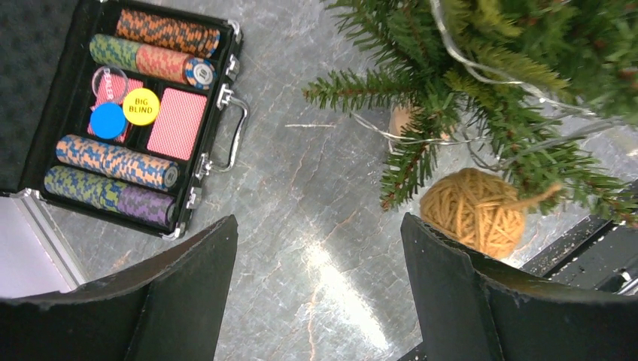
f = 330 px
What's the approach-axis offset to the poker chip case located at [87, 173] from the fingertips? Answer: About 20 cm.
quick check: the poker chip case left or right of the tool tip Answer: Left.
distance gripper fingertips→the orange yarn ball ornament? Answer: About 8 cm.
